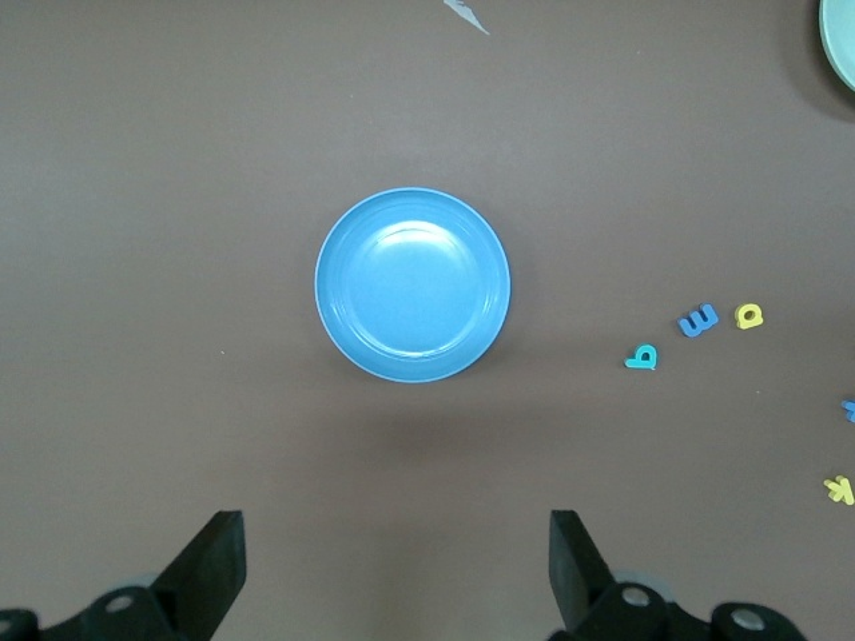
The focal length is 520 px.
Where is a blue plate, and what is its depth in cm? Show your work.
Location: (410, 274)
Edges: (412, 187), (412, 382)
Apparent size = 382 - 187 = 195 px
Actual size ~ 19.7 cm
Depth = focal length * actual size / apparent size = 520 * 19.7 / 195 = 52.5 cm
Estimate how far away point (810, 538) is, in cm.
58.1
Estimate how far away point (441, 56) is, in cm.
50.8
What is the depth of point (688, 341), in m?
0.548
